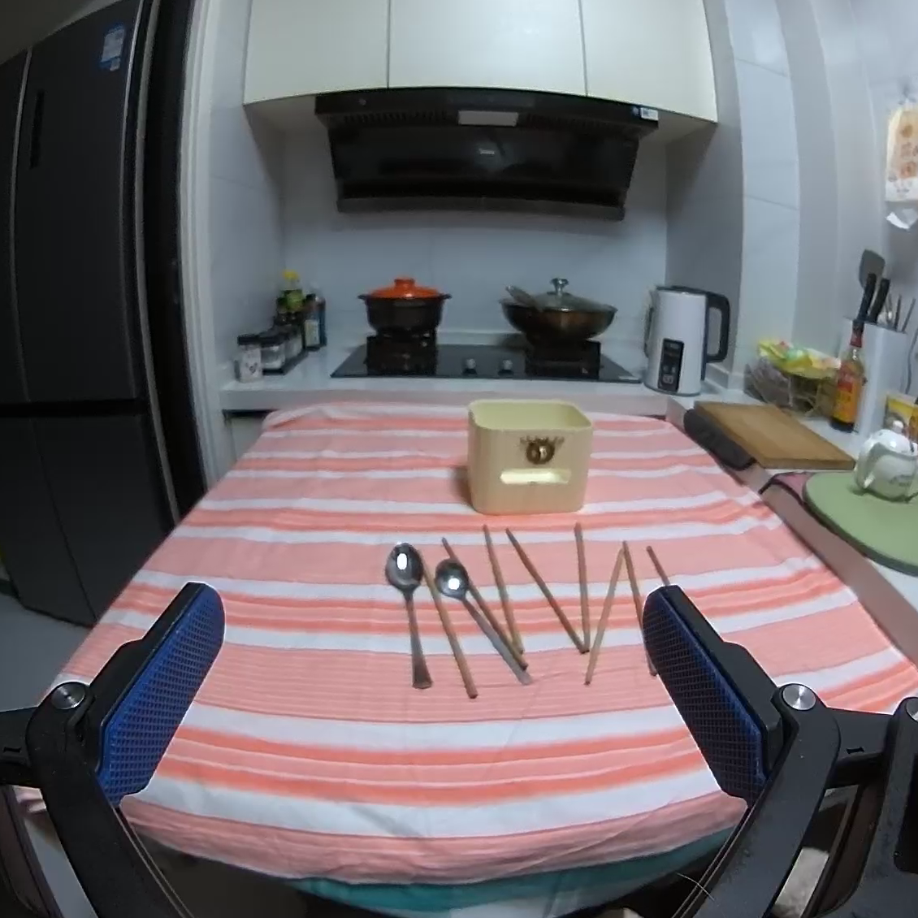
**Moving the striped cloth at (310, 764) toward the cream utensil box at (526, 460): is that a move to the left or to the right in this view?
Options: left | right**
right

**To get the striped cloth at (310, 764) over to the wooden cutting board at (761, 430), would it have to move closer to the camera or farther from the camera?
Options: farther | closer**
farther

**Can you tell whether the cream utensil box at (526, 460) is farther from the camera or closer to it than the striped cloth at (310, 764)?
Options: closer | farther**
farther

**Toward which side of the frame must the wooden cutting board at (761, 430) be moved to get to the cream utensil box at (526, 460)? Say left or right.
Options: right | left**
left

